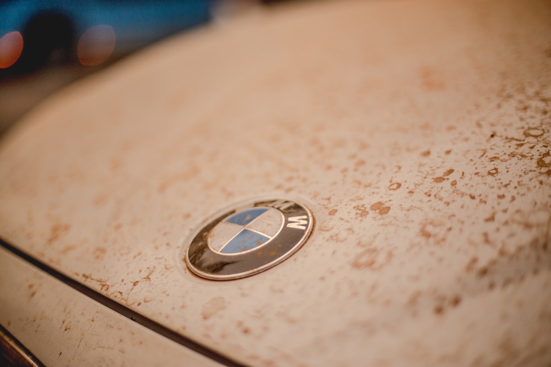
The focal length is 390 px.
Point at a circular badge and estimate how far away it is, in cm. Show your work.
Position in the image: (248, 239)
Edge pixels: (185, 262), (311, 214)
Size in the image = sqrt((311 - 185)**2 + (262 - 214)**2) = 135 px
True size ~ 8.1 cm
Distance from the camera = focal length * true size / size in the image = 390 * 8.1 / 135 = 23.4 cm
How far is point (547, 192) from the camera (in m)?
0.197
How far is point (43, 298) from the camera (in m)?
0.246
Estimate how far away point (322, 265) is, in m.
0.206
